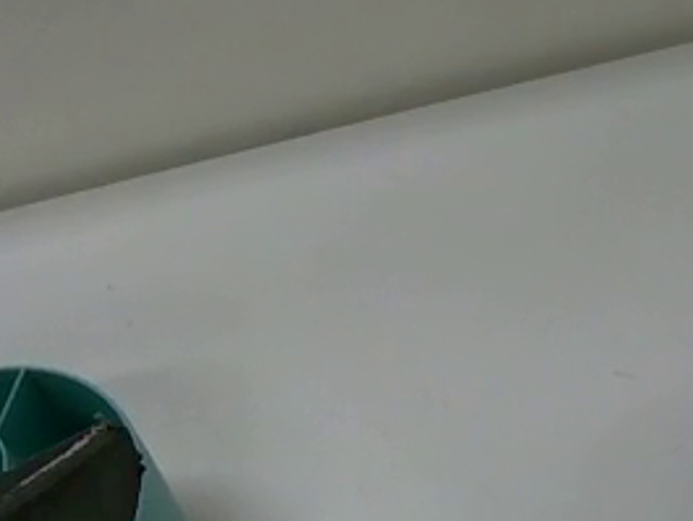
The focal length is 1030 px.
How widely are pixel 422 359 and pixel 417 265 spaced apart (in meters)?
0.07

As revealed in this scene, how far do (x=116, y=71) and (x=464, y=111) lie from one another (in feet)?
0.70

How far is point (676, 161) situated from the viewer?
0.60m

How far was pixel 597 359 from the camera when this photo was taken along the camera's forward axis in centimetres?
51.4

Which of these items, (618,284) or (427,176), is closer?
(618,284)

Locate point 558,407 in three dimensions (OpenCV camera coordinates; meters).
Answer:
(0.105, 0.072, 0.500)

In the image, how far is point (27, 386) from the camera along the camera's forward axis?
1.496ft

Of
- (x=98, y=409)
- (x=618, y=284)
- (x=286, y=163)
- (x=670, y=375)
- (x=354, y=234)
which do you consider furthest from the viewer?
(x=286, y=163)

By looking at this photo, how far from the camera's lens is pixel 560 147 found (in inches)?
24.55

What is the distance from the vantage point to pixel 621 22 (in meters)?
0.66

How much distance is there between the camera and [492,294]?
0.56 m

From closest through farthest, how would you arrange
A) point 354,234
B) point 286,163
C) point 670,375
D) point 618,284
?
point 670,375 < point 618,284 < point 354,234 < point 286,163

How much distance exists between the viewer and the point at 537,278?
0.56 m

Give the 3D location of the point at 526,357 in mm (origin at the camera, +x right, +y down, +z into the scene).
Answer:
(93, 50, 524)

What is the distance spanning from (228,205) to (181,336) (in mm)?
102

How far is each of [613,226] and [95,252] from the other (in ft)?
1.01

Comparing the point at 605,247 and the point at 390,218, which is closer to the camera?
the point at 605,247

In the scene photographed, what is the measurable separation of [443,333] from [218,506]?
5.74 inches

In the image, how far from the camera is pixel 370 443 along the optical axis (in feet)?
1.66

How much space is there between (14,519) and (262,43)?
53.8cm

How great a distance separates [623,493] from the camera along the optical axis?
46.1 cm

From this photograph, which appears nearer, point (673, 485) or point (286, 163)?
point (673, 485)

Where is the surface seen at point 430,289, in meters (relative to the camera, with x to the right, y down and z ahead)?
(0.047, 0.016, 0.567)
